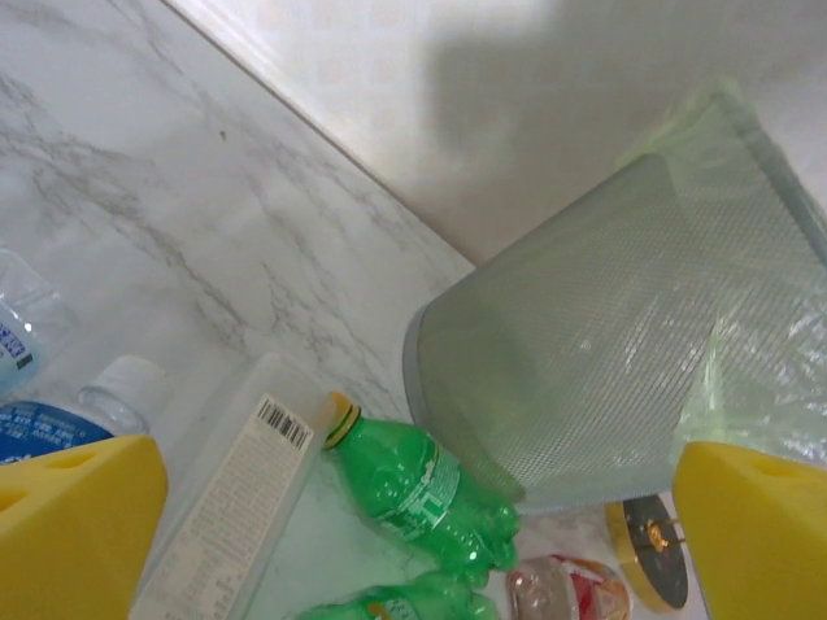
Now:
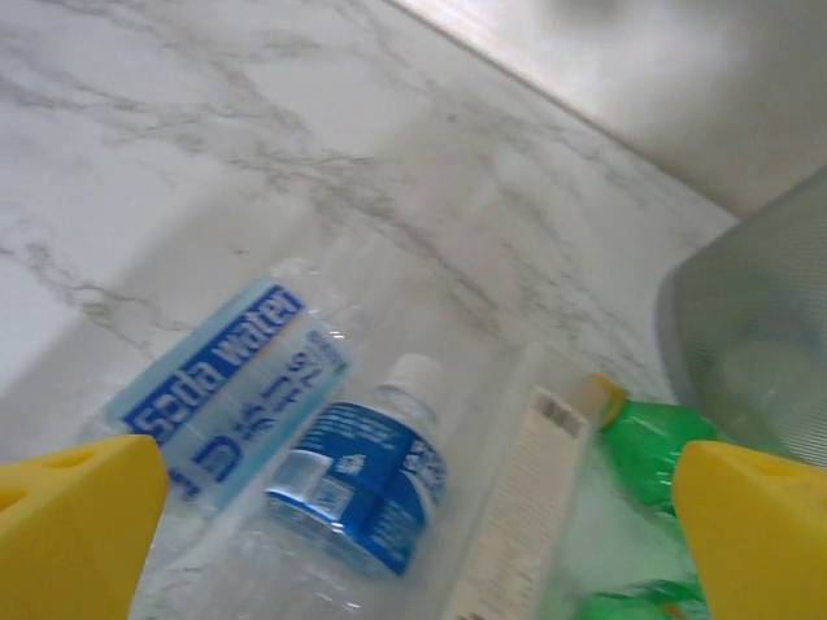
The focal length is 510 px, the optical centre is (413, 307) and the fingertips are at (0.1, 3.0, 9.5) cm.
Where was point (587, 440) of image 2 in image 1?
[311, 450]
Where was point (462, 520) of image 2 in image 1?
[164, 529]
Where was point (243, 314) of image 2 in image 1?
out of view
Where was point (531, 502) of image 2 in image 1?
[242, 510]
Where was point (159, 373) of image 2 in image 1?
out of view
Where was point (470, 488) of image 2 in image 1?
[179, 496]
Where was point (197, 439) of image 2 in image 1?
out of view
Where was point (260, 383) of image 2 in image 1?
out of view
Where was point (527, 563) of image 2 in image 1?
[228, 572]
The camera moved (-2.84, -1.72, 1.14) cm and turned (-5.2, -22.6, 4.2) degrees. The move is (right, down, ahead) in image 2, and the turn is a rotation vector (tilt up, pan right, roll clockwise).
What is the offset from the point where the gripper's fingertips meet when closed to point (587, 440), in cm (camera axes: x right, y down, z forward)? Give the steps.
Match in image 1: (311, 450)
Lens distortion: small
Without the rotation = (311, 450) rotated by (5.2, 22.6, -4.2) degrees = (524, 401)
Parallax in x = 524 − 587 = -63 px
Pixels from centre = 524 − 413 = 111 px
Depth = (focal length × move right − pixels from centre × move ahead) / parallax = (510 × (-2.84) − 111 × 1.14) / (-63) = (-1448.4 − 126.54) / (-63) = -1574.94 / (-63) = 25.0 cm
Right of the camera = (x − centre x) × depth / focal length = (587 − 413) × 25.0 / 510 = 8.5 cm
Down from the camera = (y − centre y) × depth / focal length = (440 − 307) × 25.0 / 510 = 6.5 cm
From the fingertips = (right, down, depth) − fingertips = (8.5, 6.5, 25.0) − (0.1, 3.0, 9.5) = (8.4, 3.5, 15.5) cm
If I closed now, would that point be between the fingertips? no
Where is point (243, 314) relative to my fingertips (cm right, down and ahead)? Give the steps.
Match in image 1: out of view, so can't triangulate
Estimated depth ≈ 19.8 cm
Right of the camera = (x − centre x) × depth / focal length = (243 − 413) × 19.8 / 510 = -6.6 cm
Down from the camera = (y − centre y) × depth / focal length = (314 − 307) × 19.8 / 510 = 0.3 cm
From the fingertips = (right, down, depth) − fingertips = (-6.6, 0.3, 19.8) − (0.1, 3.0, 9.5) = (-6.7, -2.7, 10.3) cm
If I closed now, would that point be between the fingertips? no
